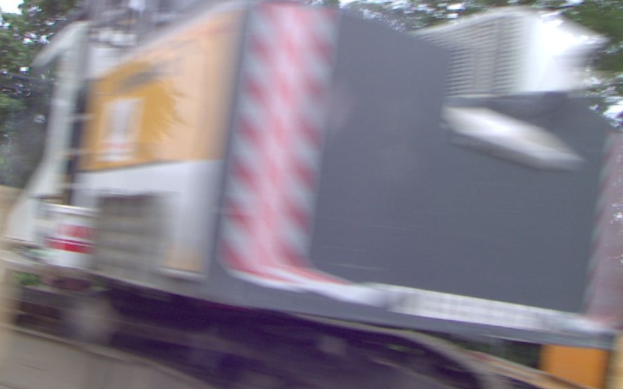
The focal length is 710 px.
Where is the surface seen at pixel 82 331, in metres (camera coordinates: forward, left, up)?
(4.98, 1.65, -0.95)

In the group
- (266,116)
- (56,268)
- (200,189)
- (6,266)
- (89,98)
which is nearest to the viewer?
(6,266)

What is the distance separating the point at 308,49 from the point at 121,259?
1.73 metres

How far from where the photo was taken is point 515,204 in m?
4.02

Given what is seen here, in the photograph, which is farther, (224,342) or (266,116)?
(224,342)

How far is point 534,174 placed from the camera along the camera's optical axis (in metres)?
4.11

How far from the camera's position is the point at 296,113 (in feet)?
10.9

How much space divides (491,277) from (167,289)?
1.77 metres

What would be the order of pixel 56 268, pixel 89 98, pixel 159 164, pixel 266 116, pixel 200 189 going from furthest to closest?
pixel 89 98
pixel 56 268
pixel 159 164
pixel 200 189
pixel 266 116

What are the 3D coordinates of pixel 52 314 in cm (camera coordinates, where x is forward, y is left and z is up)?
(503, 190, -84)

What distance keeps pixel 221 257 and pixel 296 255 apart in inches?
13.7

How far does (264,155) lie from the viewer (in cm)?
326

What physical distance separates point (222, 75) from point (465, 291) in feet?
5.44

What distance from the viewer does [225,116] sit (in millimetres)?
3443

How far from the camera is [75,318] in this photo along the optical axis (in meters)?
5.01

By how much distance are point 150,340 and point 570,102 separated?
3.19m

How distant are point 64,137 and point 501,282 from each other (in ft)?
12.4

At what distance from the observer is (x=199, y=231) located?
356 cm

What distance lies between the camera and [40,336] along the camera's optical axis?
16.4ft

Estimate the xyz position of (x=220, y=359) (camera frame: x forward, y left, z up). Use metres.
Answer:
(5.65, 0.74, -1.28)

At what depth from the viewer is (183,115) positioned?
393 centimetres

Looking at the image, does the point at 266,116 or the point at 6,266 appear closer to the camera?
the point at 6,266

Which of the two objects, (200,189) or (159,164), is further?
(159,164)
